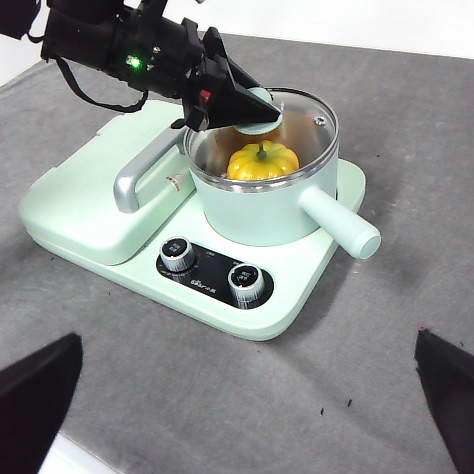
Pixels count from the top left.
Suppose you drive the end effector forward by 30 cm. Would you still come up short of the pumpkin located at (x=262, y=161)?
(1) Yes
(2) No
(1)

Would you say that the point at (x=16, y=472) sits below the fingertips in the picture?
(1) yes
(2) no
(1)

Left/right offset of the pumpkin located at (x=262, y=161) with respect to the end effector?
right by 1.6 cm

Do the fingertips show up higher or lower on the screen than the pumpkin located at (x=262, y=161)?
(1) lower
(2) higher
(1)

